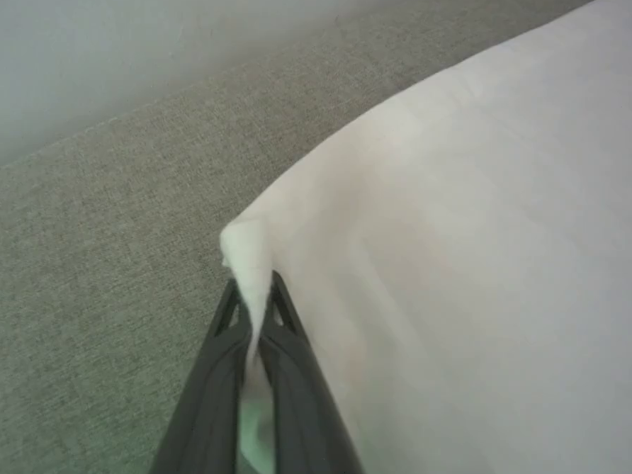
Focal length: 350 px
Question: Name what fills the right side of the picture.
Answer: A white cloth

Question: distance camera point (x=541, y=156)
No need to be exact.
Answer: 6 inches.

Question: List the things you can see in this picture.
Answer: A white cloth, a grey woven fabric surface, a pale area beyond it and the dark jaws of a gripper.

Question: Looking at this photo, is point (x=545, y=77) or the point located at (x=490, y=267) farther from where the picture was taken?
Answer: Point (x=545, y=77).

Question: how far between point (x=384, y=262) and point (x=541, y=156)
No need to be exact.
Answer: 3 inches.

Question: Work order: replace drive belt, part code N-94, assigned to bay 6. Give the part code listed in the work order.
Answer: The part code is N-94.

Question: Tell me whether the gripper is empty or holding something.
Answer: The gripper is holding a pinched bit of white cloth between its jaws.

